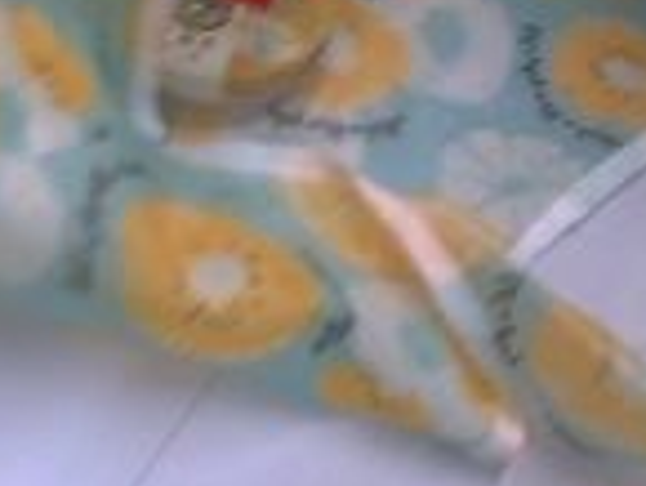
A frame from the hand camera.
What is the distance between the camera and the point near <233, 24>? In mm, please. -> roughly 251mm
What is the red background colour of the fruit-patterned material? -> It's light blue-green, not red.
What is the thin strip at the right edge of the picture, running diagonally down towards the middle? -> It looks like a pale strap or edging on the patterned item.
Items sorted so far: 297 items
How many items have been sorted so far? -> 297 items
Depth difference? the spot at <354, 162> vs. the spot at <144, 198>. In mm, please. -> roughly 60mm
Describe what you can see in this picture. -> A blurry close-up shows a light blue-green item printed with yellow-orange and white fruit-like slices and dark lettering. It has pale edging or straps and lies on a whitish surface with a thin dark line. Near the top left is a yellowish, rounded shape with a bit of red on it.
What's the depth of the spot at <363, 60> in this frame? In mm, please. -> roughly 287mm
